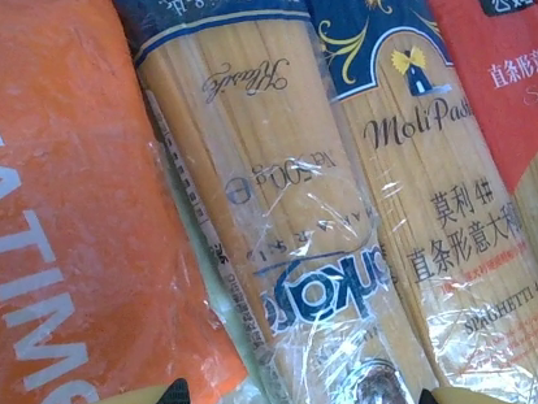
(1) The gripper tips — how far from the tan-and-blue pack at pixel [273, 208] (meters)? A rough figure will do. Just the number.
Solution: 0.09
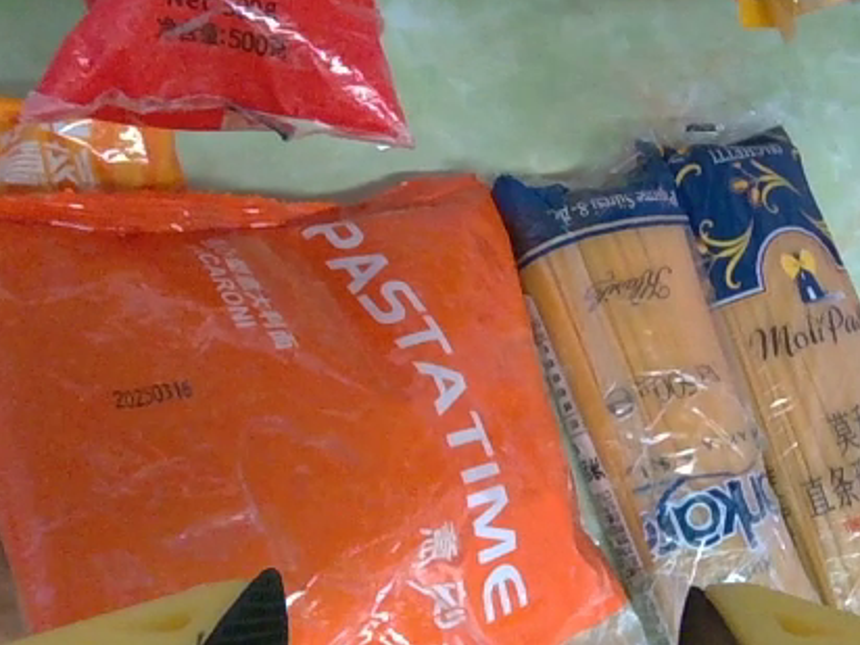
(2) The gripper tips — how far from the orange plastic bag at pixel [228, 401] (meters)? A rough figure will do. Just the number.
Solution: 0.10
